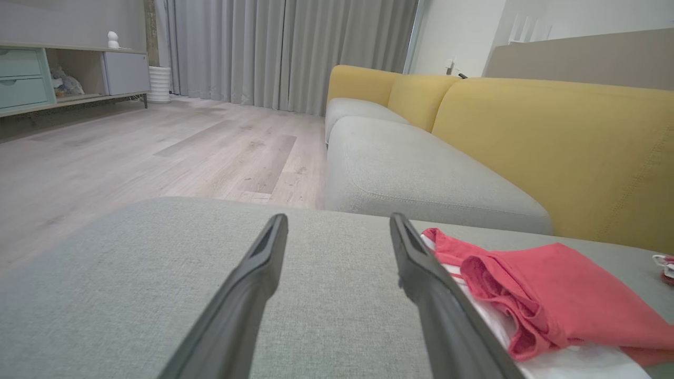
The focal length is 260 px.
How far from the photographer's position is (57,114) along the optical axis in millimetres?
1810

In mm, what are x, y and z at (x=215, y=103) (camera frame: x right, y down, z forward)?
(-1483, -1189, 3122)

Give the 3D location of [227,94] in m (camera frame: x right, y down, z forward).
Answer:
(-1.429, -1.391, 3.327)

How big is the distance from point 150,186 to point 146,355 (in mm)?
1169

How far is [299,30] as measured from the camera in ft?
10.087

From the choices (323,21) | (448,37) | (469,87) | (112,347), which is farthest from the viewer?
(323,21)

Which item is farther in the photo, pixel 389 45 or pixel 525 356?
pixel 389 45

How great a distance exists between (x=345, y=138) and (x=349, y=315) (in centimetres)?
87.1

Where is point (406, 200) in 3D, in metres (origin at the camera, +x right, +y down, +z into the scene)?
(0.158, -0.001, 0.588)

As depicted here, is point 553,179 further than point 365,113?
No

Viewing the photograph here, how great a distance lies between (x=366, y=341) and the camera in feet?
0.648

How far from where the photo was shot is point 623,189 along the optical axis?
0.555 meters

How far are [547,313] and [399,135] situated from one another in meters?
0.965

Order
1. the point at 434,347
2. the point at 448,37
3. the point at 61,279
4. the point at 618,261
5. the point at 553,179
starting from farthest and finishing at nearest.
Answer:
1. the point at 448,37
2. the point at 553,179
3. the point at 618,261
4. the point at 61,279
5. the point at 434,347

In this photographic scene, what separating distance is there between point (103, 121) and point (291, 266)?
2373mm

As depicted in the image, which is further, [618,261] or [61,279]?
[618,261]

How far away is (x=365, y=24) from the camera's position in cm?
308.4

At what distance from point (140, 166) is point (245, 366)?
5.100 feet

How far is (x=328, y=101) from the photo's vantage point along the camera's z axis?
289.0 cm

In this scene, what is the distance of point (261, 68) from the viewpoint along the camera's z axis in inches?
127.15

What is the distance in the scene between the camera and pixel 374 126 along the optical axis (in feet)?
3.986

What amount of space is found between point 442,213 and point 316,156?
135.5 cm

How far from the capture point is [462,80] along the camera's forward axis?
1.392m
